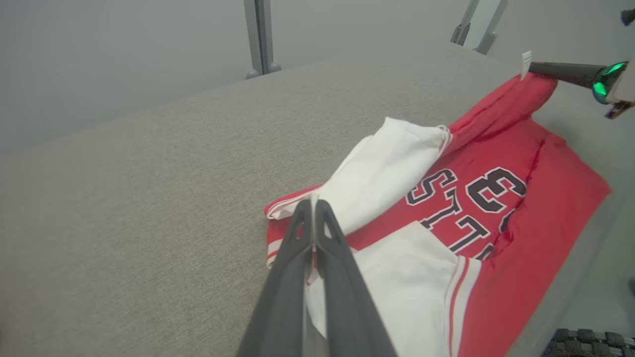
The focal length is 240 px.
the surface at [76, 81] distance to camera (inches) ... 18
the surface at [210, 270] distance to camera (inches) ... 7
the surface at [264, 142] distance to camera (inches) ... 11
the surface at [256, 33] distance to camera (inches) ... 24
